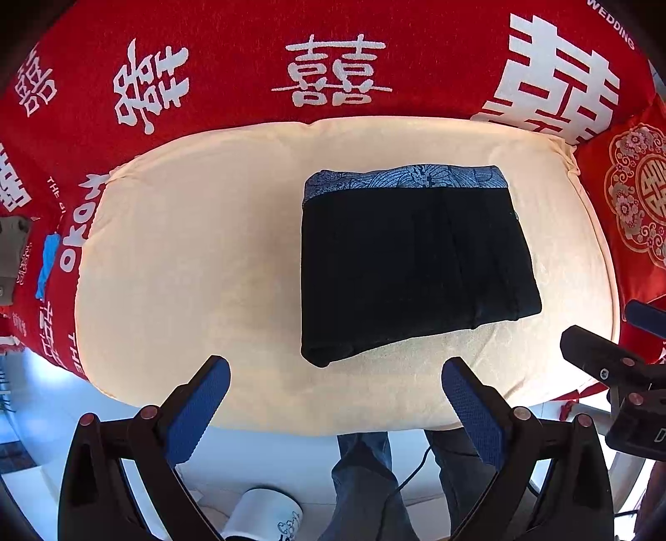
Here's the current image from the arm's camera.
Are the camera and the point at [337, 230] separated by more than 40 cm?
Nope
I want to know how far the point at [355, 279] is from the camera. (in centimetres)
25.7 cm
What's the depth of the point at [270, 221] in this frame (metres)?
0.366 m
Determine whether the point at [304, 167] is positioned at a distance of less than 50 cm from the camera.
Yep
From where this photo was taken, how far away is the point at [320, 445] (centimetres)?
74.3 cm
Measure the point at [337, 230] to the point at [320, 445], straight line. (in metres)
0.766 m
